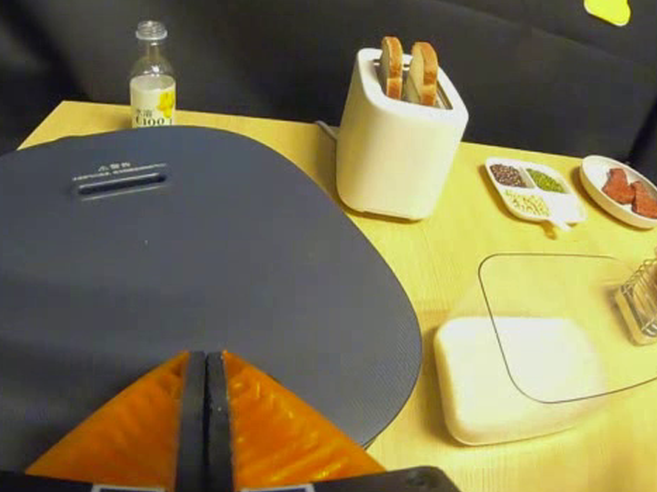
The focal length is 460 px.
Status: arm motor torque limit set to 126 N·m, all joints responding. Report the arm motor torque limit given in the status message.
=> The arm motor torque limit is set to 126 N·m.
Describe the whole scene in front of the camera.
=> A light wooden table stands against a black backdrop, with a large dark board with a slot handle covering much of the left side. Behind and beside it are a bottle and a white toaster holding two slices of bread. To the right are a divided dish of small beans or grains, a plate with reddish-brown pieces, a wire rack and a white container with a clear, dark-edged panel over it.
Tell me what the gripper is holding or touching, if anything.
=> The gripper's orange fingers are closed together, and no object can be seen held between them.
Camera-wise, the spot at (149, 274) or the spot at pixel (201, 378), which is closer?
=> spot at pixel (201, 378)
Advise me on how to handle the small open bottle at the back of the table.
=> Keep it upright and grip it gently.
